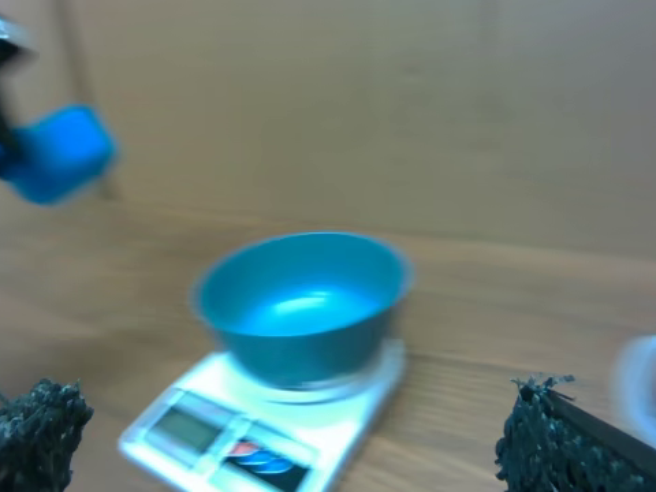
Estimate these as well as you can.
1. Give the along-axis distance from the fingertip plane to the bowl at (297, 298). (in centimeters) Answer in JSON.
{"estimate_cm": 29.6}
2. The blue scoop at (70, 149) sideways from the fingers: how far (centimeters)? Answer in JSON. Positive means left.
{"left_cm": 17.1}
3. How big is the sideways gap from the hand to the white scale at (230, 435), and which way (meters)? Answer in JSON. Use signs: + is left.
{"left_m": 0.050}
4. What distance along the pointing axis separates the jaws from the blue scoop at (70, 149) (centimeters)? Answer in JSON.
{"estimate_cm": 25.5}
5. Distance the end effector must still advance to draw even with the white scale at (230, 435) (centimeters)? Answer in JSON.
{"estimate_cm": 16.1}
